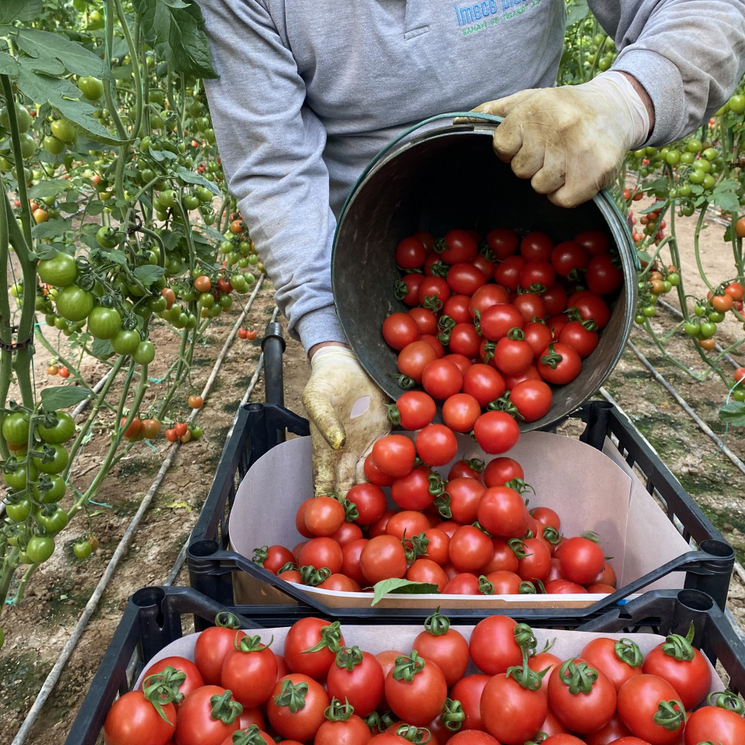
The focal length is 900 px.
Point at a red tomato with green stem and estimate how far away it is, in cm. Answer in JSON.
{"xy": [415, 689], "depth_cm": 56.7}
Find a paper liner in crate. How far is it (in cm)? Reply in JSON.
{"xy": [409, 632], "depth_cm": 62.3}
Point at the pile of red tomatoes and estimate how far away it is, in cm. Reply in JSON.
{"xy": [438, 528], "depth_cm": 77.5}
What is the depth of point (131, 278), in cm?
65.7
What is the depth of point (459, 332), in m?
0.85
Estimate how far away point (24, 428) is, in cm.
61.7
